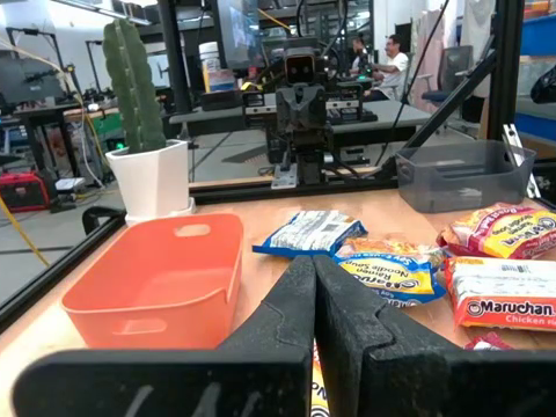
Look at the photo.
Input: To line the hand up with the orange bin located at x=159, y=311, how far left or right, and how far up or down? (in cm) Roughly is fine. Tell me briefly.
Output: Roughly 11 cm left and 12 cm down.
Input: Please say distance from gripper finger tip until the blue Maruchan soy sauce packet located at x=393, y=273. (in cm) Roughly is fine. Tell me briefly.
Output: Close to 30 cm.
Input: What depth does the camera see the orange bin located at x=159, y=311 at? (in cm) Roughly is fine. Tell me briefly.
Output: Looks like 29 cm.
